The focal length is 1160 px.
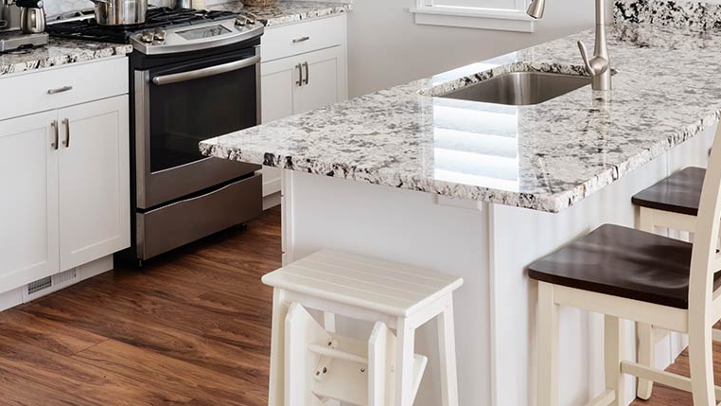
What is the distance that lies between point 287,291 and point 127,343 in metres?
1.53

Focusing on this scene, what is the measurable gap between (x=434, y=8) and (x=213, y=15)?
1.08m

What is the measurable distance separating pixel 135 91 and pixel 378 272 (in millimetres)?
2110

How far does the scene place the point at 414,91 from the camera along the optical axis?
3334 mm

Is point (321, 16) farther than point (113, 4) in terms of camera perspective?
Yes

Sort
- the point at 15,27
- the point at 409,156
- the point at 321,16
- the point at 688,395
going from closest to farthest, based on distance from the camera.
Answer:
the point at 409,156, the point at 688,395, the point at 15,27, the point at 321,16

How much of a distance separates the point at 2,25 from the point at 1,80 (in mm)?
401

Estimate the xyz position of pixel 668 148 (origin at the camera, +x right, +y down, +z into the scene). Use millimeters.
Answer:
(696, -126, 2661)

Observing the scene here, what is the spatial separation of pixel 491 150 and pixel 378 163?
0.94 feet

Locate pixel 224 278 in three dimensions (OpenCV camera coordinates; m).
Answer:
(-0.53, 0.29, 4.50)

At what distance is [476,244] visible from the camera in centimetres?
257

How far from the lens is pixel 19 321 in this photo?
405 centimetres

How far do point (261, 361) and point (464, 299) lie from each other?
1.26 metres

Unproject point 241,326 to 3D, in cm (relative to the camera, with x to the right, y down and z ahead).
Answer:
(-41, 43, 401)

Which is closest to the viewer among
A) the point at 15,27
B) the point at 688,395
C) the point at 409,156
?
the point at 409,156

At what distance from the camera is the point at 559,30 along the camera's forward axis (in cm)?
505

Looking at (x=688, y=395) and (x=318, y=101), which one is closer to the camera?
(x=688, y=395)

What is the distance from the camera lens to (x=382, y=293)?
2.44m

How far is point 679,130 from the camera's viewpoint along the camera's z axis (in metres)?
2.78

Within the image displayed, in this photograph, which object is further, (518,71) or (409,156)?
(518,71)

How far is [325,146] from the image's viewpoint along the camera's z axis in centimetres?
261

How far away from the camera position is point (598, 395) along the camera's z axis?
10.3 ft

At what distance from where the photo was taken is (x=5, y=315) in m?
4.10
